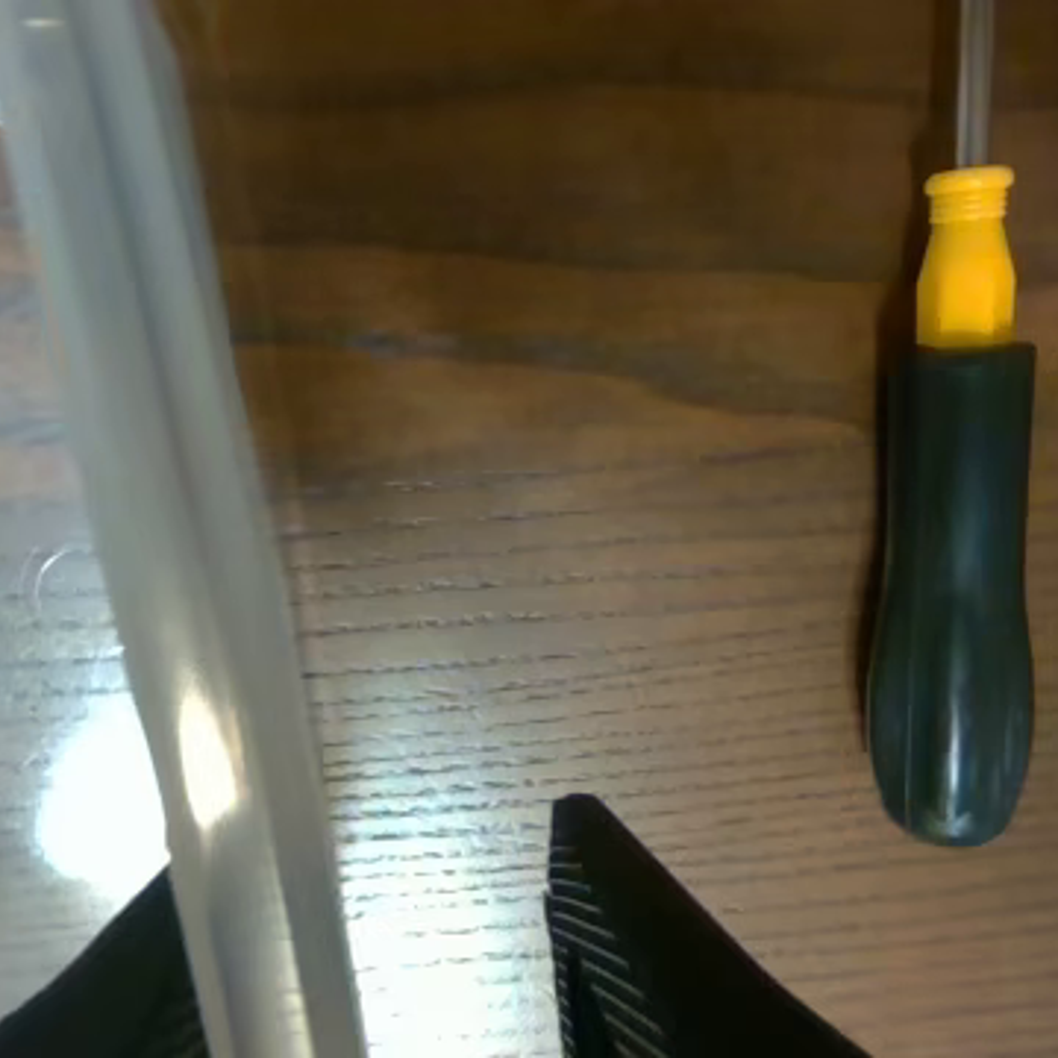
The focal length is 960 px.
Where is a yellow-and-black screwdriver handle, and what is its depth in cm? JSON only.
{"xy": [950, 662], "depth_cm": 13.8}
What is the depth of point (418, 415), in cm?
14.2
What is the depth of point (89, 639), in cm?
14.8
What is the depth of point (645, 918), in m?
0.071
